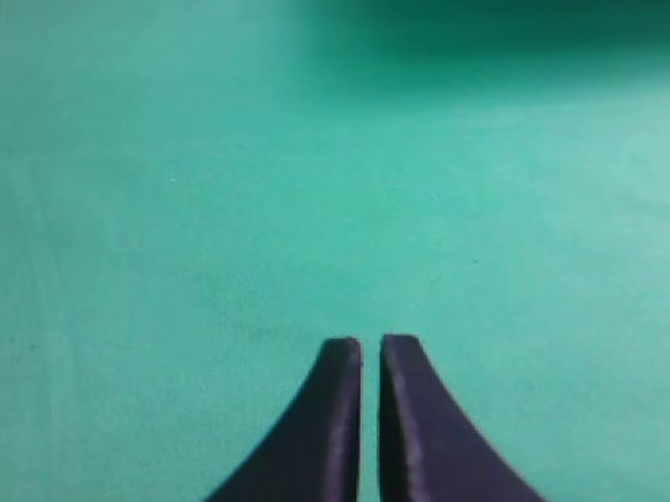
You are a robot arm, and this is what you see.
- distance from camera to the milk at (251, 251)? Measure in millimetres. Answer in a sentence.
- I don't see the milk anywhere in the frame.
- Check whether the camera can see a green counter. Answer yes or no.
- Yes
